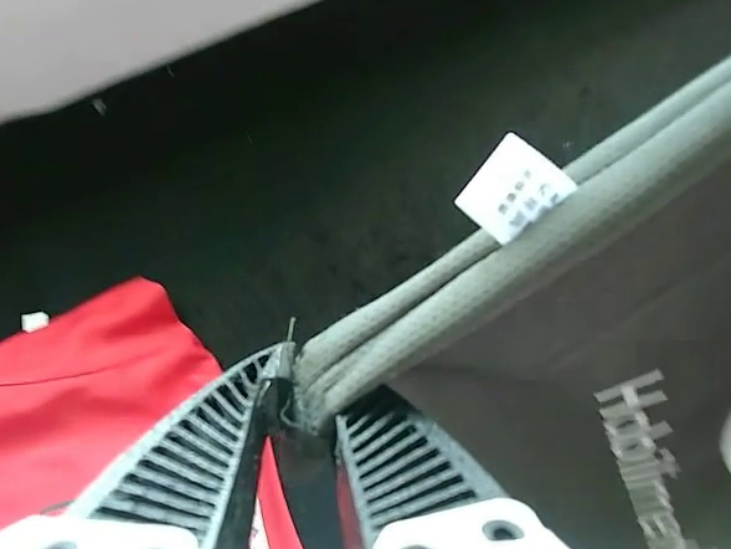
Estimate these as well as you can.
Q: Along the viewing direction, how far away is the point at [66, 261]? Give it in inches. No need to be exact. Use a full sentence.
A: The camera sees the point at [66, 261] at a depth of 17in.
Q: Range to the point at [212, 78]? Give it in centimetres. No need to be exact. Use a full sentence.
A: Looking through the camera, the point at [212, 78] is about 52cm away.
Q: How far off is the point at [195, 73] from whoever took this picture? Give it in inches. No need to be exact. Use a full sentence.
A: In camera coordinates, the point at [195, 73] has a depth of 21in.
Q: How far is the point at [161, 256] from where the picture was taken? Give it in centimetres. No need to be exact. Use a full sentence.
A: The point at [161, 256] appears at a camera distance of 43cm.
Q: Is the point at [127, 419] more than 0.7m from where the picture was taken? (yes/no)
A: No
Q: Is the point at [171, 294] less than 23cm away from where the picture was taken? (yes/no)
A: No
